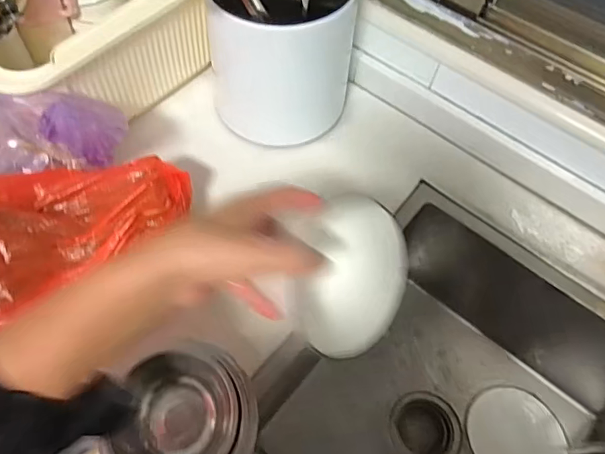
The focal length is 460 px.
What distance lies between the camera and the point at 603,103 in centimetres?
55.3

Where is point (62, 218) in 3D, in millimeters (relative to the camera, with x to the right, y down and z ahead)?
(-275, -10, 505)

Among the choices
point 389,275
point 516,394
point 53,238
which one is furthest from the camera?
point 516,394

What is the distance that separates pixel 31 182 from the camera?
0.50m

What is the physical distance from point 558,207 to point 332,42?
377mm

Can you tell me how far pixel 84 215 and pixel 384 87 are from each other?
0.46 m

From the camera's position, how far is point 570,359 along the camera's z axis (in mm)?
725

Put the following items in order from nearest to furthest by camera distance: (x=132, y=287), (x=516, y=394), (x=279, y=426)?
(x=132, y=287) → (x=516, y=394) → (x=279, y=426)

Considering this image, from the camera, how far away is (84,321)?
234 millimetres

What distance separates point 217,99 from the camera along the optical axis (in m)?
0.69

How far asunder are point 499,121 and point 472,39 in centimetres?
11.7

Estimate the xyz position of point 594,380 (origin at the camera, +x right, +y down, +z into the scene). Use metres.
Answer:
(0.432, 0.228, 0.717)

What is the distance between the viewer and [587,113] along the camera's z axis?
1.840ft

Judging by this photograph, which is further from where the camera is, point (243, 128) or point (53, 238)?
point (243, 128)

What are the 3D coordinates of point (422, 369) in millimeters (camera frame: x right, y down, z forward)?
(187, 225, 743)

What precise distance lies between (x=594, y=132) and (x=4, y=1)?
755mm

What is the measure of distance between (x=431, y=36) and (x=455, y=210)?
0.23 m

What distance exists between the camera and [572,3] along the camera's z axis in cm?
58.3

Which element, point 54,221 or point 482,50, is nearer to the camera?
point 54,221

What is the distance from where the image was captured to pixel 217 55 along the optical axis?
1.927 feet

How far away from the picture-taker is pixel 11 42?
2.074ft

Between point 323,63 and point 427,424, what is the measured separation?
57.6cm

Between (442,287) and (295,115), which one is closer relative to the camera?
(295,115)
